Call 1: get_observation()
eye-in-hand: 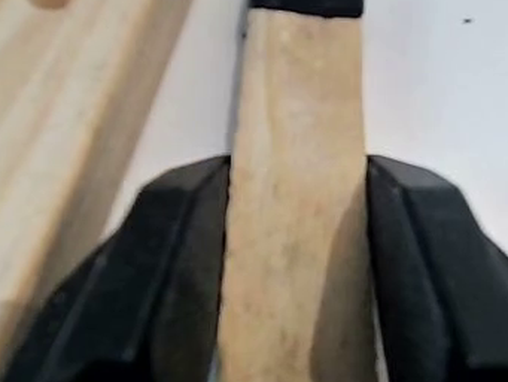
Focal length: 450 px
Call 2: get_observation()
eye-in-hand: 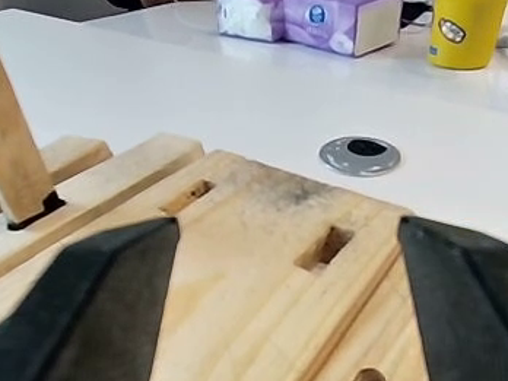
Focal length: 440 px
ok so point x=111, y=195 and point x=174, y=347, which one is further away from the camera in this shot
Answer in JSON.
{"answer": "point x=111, y=195"}
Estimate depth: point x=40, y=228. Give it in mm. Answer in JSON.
{"answer_mm": 224}
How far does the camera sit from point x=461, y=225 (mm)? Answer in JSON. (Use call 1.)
{"answer_mm": 68}
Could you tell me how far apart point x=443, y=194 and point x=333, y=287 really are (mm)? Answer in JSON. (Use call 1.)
{"answer_mm": 26}
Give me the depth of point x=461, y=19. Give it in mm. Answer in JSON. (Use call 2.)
{"answer_mm": 452}
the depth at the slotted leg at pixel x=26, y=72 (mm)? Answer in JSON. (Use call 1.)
{"answer_mm": 92}
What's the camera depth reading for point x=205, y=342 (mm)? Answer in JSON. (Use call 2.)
{"answer_mm": 158}
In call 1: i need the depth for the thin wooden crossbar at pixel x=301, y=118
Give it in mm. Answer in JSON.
{"answer_mm": 95}
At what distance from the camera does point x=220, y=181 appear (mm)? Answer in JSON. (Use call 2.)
{"answer_mm": 252}
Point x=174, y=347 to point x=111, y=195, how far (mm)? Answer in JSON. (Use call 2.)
{"answer_mm": 117}
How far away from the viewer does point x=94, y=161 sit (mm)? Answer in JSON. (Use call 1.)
{"answer_mm": 88}
